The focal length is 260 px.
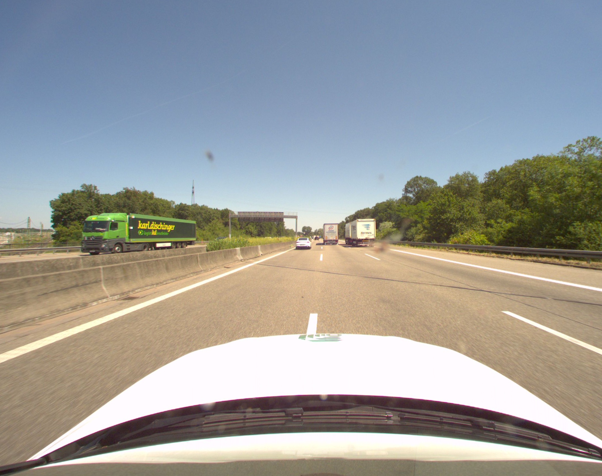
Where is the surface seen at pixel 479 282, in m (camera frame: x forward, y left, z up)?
(7.93, -5.56, -1.38)

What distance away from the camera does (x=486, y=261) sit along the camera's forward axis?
14117mm

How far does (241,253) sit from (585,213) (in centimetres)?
2074

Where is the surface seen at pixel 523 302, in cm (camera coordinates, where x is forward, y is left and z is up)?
(544, -479, -138)

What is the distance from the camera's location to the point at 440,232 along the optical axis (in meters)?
35.3

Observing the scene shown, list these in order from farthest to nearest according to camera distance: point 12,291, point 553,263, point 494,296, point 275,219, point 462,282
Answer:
point 275,219, point 553,263, point 462,282, point 494,296, point 12,291

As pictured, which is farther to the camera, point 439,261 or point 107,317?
point 439,261

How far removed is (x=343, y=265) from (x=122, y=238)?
23.1m

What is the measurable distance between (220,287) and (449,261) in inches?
493

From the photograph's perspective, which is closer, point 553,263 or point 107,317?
point 107,317

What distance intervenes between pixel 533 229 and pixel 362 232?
1929cm

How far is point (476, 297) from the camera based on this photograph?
606cm

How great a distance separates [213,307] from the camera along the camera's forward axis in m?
5.89

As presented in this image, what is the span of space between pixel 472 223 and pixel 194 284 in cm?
3663

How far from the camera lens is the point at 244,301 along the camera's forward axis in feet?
21.0

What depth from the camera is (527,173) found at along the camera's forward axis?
4792 centimetres

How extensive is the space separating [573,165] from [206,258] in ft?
70.7

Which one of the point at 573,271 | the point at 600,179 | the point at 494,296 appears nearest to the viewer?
the point at 494,296

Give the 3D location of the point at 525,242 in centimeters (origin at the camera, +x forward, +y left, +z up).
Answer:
(1720, -1531, -31)

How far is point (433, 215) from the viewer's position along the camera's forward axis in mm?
36528

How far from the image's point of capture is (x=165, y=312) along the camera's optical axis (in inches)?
222

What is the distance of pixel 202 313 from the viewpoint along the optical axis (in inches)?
214

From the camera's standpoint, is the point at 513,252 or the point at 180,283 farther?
the point at 513,252
